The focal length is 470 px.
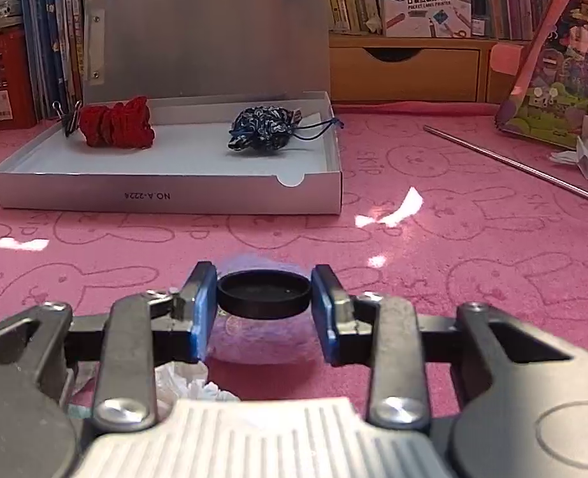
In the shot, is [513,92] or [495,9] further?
[495,9]

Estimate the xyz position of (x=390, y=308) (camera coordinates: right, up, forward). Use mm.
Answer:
(20, -15, 95)

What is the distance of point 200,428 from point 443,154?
0.437 m

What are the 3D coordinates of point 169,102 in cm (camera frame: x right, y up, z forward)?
(-14.7, 16.0, 53.0)

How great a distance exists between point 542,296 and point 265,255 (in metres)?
0.179

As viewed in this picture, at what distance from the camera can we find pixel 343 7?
58.4cm

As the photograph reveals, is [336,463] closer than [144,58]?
Yes

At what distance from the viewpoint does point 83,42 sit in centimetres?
52.7

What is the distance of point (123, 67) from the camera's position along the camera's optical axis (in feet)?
1.762

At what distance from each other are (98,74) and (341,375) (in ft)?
1.620

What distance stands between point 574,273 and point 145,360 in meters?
0.292

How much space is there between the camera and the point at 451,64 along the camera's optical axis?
554 millimetres

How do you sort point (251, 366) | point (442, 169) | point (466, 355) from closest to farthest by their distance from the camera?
point (466, 355) → point (251, 366) → point (442, 169)

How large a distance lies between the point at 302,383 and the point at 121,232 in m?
0.188

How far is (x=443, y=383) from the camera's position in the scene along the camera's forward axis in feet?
0.688

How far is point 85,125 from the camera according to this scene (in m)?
0.466

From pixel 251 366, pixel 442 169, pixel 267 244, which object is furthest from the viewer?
pixel 442 169

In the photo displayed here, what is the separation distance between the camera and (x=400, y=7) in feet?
1.737

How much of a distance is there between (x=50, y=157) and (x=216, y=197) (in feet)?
0.731

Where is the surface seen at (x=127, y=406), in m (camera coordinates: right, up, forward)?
(-0.023, -0.024, 0.062)

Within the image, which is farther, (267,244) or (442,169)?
(442,169)

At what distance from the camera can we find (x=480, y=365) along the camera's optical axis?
0.075m

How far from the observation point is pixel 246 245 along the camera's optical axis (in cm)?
32.1
